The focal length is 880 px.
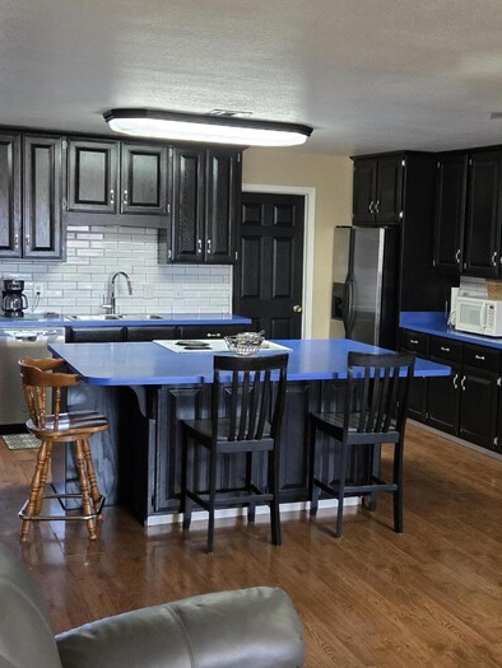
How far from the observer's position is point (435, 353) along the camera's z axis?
7114mm

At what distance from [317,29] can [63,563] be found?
276cm

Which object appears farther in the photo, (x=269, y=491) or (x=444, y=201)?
(x=444, y=201)

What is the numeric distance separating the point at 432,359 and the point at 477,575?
311cm

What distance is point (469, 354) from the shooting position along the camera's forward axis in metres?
6.64

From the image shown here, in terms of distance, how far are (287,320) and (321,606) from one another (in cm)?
481

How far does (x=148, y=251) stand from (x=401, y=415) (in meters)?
3.63

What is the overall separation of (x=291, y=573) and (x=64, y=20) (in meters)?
2.66

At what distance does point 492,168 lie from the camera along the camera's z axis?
6.86 meters

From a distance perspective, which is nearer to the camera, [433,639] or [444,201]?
[433,639]

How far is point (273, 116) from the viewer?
5.70 metres

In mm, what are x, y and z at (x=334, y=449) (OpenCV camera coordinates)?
(501, 694, 5279)

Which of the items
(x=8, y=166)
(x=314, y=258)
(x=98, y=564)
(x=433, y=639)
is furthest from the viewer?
(x=314, y=258)

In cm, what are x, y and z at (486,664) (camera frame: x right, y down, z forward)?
(90, 127, 334)

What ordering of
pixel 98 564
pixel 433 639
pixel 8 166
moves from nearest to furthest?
pixel 433 639 < pixel 98 564 < pixel 8 166

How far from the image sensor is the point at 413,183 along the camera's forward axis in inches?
296

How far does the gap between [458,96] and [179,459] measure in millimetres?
2504

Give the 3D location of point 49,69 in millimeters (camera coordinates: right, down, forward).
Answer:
(-994, -1310, 4425)

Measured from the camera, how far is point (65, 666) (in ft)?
6.97

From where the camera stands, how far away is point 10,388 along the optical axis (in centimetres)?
701

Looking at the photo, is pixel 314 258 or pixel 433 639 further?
pixel 314 258

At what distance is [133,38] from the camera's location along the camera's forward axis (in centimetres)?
364

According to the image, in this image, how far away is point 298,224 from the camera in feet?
27.6
